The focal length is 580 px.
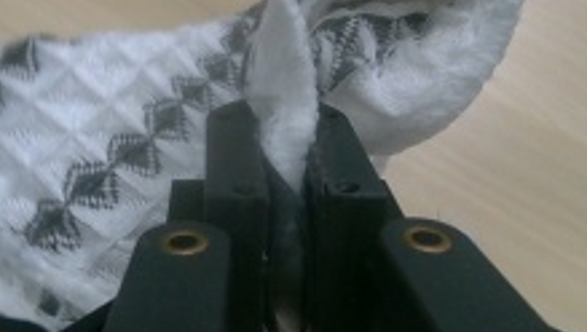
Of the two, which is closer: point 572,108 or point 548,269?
point 548,269

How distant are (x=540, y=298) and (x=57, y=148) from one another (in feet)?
0.556

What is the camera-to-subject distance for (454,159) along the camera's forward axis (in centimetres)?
24.0

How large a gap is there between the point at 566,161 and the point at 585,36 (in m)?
0.093

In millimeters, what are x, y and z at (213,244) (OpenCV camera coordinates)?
(-9, 9, 67)

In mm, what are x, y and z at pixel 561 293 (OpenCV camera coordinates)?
(90, 43, 216)

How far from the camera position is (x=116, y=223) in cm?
10.3

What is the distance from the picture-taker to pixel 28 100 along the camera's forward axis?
12.1cm

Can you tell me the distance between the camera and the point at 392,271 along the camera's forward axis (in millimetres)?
67

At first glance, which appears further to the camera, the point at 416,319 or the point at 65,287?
the point at 65,287

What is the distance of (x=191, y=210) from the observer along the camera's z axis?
0.081 m

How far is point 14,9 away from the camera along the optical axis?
0.229 meters

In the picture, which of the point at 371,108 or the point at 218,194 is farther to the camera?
the point at 371,108

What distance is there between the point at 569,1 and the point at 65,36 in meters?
0.264

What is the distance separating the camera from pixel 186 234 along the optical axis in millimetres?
69

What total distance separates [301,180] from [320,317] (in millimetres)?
19

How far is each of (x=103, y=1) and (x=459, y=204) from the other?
169 mm

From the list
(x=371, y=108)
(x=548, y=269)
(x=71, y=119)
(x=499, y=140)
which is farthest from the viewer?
(x=499, y=140)

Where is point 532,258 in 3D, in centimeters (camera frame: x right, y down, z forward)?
(8.3, 3.2, 22.1)

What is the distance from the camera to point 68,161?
11.1 centimetres

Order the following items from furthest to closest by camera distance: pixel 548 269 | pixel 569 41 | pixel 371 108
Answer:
pixel 569 41
pixel 548 269
pixel 371 108

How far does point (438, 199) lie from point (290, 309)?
15.0 cm

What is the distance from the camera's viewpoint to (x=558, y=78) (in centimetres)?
28.5
